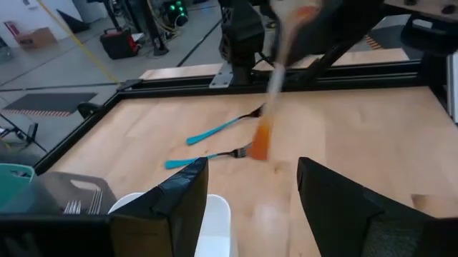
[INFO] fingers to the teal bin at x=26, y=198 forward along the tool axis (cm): 17
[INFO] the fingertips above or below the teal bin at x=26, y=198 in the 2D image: above
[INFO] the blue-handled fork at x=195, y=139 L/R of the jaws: left
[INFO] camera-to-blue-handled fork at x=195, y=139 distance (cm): 45
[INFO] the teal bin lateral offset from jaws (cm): left 30
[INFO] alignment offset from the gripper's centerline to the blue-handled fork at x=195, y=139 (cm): left 8 / down 11
